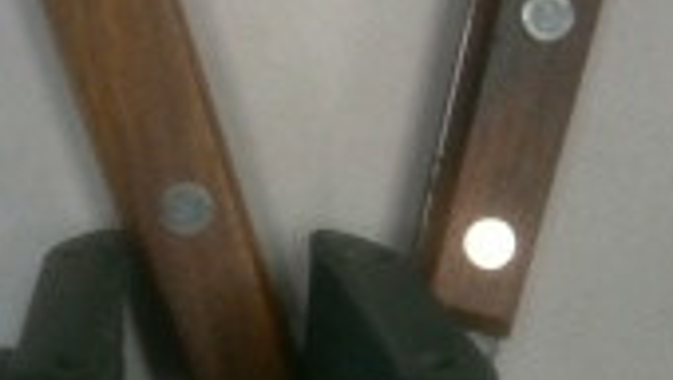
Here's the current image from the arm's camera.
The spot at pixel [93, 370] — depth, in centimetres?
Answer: 7 cm
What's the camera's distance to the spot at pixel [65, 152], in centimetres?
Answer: 10 cm
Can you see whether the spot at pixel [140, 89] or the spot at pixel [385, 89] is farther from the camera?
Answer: the spot at pixel [385, 89]
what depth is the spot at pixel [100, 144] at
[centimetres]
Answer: 8 cm
